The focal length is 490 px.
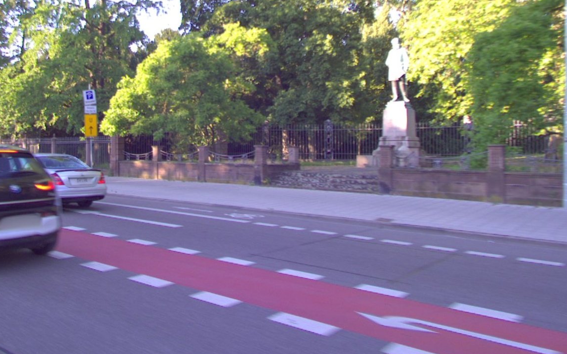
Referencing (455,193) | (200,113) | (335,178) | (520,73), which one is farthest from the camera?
(200,113)

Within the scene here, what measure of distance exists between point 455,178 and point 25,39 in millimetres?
33210

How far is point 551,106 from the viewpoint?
53.5 feet

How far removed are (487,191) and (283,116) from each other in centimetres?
2289

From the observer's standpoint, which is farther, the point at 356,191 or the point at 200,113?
the point at 200,113

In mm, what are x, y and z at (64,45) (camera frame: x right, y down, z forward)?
(-12444, -7286, 26320)

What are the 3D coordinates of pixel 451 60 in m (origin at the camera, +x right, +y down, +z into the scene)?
(8.50, -5.89, 26.89)

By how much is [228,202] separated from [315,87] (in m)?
20.7

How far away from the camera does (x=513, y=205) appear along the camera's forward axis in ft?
44.2

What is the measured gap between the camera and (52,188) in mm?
5220

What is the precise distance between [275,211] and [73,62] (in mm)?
18970

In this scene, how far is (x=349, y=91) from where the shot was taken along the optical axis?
31.9 meters

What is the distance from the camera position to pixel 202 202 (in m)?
13.9

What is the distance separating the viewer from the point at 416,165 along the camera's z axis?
17586 millimetres

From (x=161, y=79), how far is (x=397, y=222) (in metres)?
15.2

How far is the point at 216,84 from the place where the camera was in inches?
787

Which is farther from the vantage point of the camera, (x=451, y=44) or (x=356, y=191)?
(x=451, y=44)

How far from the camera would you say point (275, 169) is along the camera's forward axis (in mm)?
19130

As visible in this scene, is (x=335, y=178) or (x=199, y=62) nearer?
(x=335, y=178)

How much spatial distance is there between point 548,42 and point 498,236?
5863mm

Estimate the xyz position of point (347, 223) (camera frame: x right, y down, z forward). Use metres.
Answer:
(1.35, 0.97, 11.24)

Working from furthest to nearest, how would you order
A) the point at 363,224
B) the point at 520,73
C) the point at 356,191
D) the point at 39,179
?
the point at 356,191 > the point at 520,73 > the point at 363,224 > the point at 39,179

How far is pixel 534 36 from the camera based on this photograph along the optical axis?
13.0 meters
